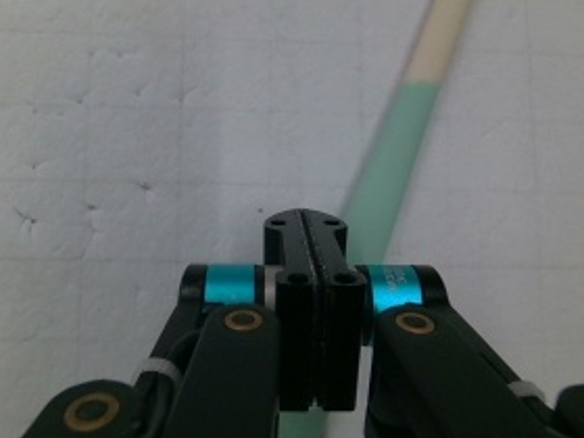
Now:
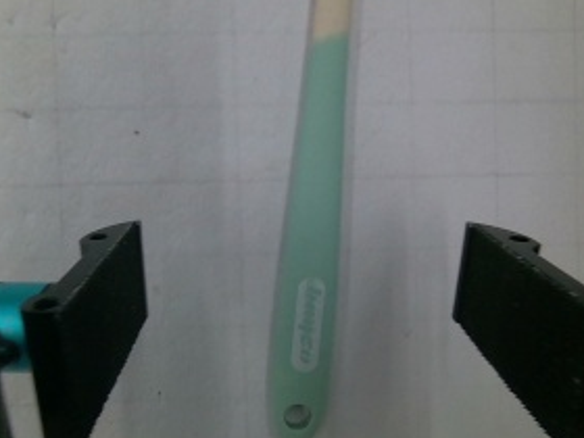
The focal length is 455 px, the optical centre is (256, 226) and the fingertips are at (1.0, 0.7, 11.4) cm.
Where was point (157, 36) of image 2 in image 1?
[285, 114]
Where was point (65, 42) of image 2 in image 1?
[192, 116]
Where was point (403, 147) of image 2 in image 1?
[529, 236]
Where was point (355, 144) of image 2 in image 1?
[481, 232]
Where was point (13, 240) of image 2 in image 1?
[122, 319]
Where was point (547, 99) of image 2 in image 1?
out of view
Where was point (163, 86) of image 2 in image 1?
[290, 164]
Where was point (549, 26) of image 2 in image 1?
out of view
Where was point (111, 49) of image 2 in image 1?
[238, 124]
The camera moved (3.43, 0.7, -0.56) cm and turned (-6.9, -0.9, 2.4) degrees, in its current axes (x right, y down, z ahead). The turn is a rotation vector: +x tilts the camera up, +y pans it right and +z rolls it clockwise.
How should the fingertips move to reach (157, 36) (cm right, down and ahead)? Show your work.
In image 1: (285, 114)
Lens distortion: small
Without the rotation = (285, 114) rotated by (6.9, 0.9, -2.4) degrees = (287, 52)
Shift in x = 287 - 157 = 130 px
Pixels from centre = 287 - 256 = 31 px
Depth = (focal length · move right - pixels from centre · move ahead) / shift = (455 · 3.43 - 31 · (-0.56)) / 130 = (1560.65 - (-17.36)) / 130 = 1578.01 / 130 = 12.1 cm
Right of the camera = (x - centre x) · depth / focal length = (157 - 256) · 12.1 / 455 = -2.6 cm
Down from the camera = (y - centre y) · depth / focal length = (36 - 226) · 12.1 / 455 = -5.1 cm
Offset = (right, down, depth) - fingertips = (-2.6, -5.1, 12.1) - (1.0, 0.7, 11.4) = (-3.6, -5.8, 0.7) cm
Would closing now pinch that exact spot? no
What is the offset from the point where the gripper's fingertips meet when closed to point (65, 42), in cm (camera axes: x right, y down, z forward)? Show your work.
In image 1: (192, 116)
Lens distortion: small
Without the rotation = (192, 116) rotated by (6.9, 0.9, -2.4) degrees = (191, 59)
Shift in x = 191 - 65 = 126 px
Pixels from centre = 191 - 256 = -65 px
Depth = (focal length · move right - pixels from centre · move ahead) / shift = (455 · 3.43 - (-65) · (-0.56)) / 126 = (1560.65 - 36.4) / 126 = 1524.25 / 126 = 12.1 cm
Right of the camera = (x - centre x) · depth / focal length = (65 - 256) · 12.1 / 455 = -5.1 cm
Down from the camera = (y - centre y) · depth / focal length = (42 - 226) · 12.1 / 455 = -4.9 cm
Offset = (right, down, depth) - fingertips = (-5.1, -4.9, 12.1) - (1.0, 0.7, 11.4) = (-6.1, -5.6, 0.7) cm
Would closing now pinch that exact spot? no
